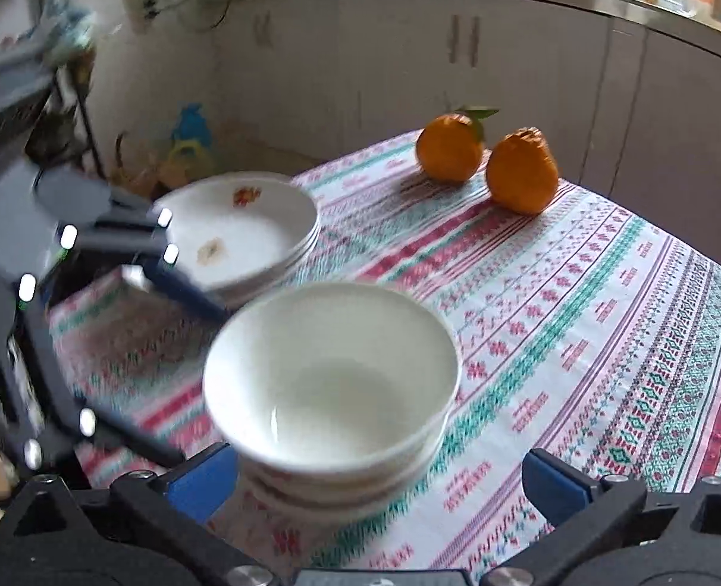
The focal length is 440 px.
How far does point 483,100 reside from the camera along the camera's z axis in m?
1.08

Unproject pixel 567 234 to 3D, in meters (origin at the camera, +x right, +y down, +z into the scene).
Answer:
(0.218, -0.067, 0.432)

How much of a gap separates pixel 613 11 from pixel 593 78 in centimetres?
18.3

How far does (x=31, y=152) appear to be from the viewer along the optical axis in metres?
1.17

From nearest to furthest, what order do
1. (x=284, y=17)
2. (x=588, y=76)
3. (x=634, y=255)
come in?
(x=634, y=255) → (x=588, y=76) → (x=284, y=17)

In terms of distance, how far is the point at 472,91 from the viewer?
42.77 inches

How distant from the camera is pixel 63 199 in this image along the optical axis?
0.608ft

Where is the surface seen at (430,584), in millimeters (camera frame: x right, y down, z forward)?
(9, 39, 50)

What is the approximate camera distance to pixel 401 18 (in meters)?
1.09

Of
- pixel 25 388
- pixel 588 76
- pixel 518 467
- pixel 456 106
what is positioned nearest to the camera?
pixel 25 388

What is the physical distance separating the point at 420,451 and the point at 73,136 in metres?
1.65

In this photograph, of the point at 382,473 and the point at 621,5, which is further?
the point at 621,5

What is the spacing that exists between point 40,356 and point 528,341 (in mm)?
310

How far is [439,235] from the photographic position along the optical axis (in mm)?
424

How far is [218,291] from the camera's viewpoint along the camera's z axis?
0.997ft

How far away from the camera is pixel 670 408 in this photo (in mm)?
264

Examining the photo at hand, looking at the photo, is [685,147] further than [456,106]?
No

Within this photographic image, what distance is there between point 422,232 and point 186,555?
39.6 centimetres

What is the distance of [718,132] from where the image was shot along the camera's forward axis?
26.86 inches

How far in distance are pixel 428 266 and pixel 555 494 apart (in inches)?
11.72

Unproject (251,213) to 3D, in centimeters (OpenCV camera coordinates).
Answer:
(-10.8, -8.0, 42.8)

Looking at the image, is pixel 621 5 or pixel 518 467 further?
pixel 621 5

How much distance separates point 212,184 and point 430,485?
0.36 meters
